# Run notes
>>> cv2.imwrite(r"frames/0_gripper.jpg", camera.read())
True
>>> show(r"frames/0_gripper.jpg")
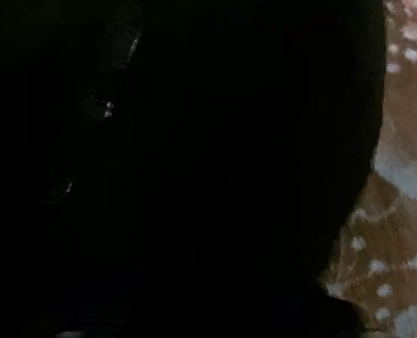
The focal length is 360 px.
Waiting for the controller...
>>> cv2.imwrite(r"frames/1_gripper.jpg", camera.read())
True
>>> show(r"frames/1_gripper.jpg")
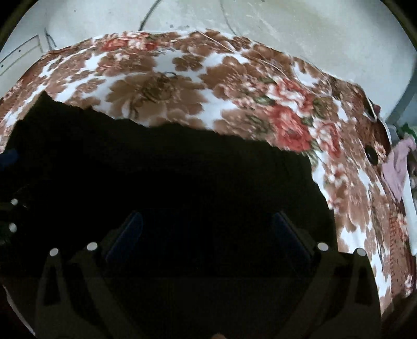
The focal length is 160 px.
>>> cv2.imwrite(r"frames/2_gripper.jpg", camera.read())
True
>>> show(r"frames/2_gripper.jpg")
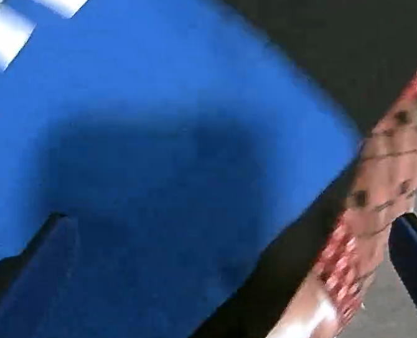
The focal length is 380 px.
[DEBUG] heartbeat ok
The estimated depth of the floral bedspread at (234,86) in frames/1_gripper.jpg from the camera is thirty-five centimetres.
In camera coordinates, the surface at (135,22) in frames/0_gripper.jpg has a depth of fourteen centimetres.
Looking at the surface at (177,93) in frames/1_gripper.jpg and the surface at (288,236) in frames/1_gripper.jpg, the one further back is the surface at (177,93) in frames/1_gripper.jpg.
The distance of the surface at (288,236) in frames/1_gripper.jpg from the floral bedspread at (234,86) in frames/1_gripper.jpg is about thirty-six centimetres.
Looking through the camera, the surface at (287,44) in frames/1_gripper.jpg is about forty-one centimetres away.
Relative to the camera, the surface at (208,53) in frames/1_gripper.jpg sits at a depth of thirty-eight centimetres.
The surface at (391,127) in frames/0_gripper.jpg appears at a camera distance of thirteen centimetres.
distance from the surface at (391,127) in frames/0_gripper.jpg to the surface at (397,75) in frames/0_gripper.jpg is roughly two centimetres
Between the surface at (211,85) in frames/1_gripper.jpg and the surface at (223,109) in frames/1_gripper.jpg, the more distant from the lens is the surface at (211,85) in frames/1_gripper.jpg.
